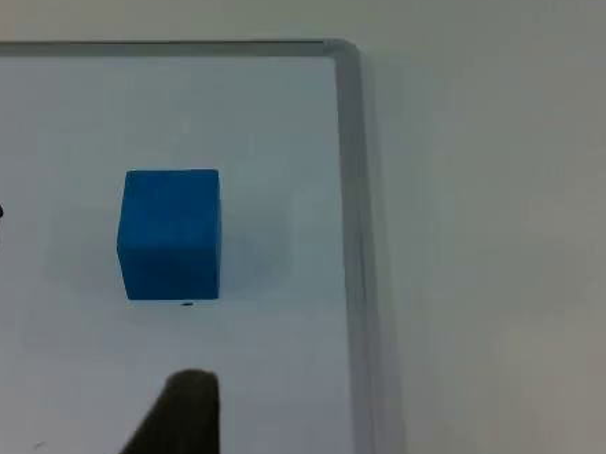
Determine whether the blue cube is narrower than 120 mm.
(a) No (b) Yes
(b) Yes
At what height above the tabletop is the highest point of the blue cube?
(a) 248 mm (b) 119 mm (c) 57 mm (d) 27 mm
(c) 57 mm
